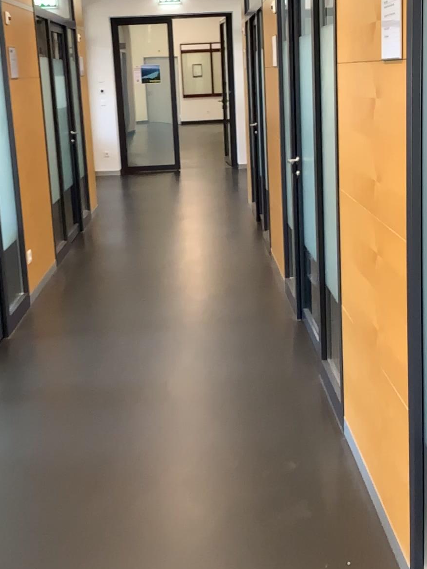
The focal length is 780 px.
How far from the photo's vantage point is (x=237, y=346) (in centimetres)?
450

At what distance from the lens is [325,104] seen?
3.71 metres

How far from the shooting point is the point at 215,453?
3307mm

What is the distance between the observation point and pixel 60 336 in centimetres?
482

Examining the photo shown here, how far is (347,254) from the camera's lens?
3087mm

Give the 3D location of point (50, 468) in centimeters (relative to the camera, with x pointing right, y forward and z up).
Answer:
(-66, 326, -74)

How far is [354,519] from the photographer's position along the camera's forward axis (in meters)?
2.79

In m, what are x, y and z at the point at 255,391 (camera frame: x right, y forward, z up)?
(0.21, 3.89, -0.52)

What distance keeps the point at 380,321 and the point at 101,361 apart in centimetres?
216

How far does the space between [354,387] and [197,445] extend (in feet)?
2.37

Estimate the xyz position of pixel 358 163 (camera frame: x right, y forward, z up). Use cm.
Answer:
(53, 280, 44)

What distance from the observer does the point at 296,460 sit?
10.5 feet

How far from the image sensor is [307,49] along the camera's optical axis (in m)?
4.26

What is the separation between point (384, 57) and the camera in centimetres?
225
